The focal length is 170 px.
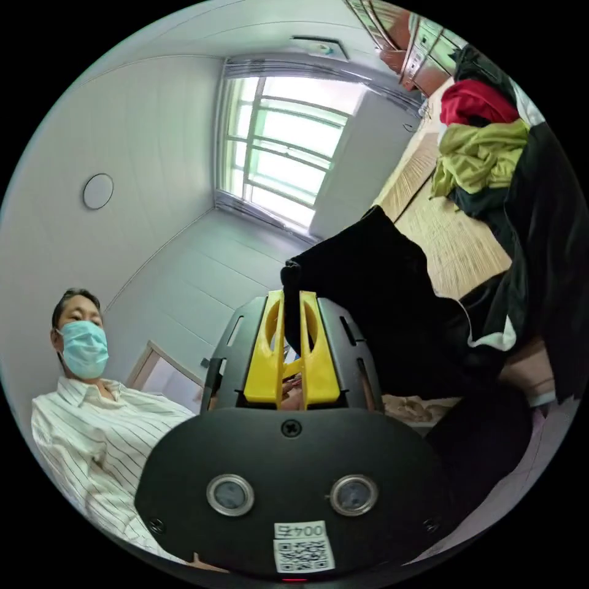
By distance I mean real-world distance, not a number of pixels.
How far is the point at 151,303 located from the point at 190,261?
3.166ft

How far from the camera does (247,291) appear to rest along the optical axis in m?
2.595

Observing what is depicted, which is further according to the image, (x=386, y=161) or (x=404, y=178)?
(x=386, y=161)

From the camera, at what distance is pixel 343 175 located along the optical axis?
77.18 inches

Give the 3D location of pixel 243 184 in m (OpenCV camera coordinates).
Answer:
(-1.004, -2.171, 2.745)

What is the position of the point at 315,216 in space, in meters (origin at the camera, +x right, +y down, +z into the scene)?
(0.333, -1.395, 2.695)

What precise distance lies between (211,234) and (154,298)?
5.111ft

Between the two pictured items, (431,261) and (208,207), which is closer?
(431,261)

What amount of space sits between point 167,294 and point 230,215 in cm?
207.2

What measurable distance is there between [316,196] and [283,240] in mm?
1091

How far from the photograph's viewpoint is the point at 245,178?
2644 millimetres

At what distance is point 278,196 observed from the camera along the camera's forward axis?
9.263ft

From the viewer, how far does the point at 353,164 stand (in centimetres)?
178.7

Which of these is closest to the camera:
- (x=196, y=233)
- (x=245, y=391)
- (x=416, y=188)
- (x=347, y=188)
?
(x=245, y=391)

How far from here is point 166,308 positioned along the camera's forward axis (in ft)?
7.102

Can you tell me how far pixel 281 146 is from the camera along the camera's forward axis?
79.57 inches

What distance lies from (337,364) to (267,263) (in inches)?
116.40

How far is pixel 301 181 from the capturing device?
245.7cm

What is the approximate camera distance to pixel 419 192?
55.8 cm

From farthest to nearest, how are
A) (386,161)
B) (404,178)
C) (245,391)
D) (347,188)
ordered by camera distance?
(347,188) > (386,161) > (404,178) > (245,391)

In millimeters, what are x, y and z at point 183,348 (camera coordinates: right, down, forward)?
(-1560, 690, 2007)

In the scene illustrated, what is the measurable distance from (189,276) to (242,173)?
211.0cm

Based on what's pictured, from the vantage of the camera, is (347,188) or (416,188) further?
(347,188)
